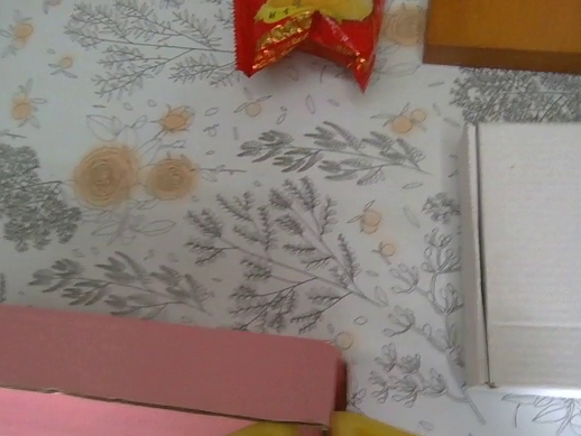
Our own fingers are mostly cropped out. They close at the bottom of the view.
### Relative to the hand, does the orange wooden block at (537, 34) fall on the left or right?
right

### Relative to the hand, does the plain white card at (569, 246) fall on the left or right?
right

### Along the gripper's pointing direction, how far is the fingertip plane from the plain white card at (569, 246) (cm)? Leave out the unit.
11.7

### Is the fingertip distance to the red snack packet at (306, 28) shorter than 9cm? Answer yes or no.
no

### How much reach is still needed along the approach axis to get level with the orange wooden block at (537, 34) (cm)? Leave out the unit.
20.4

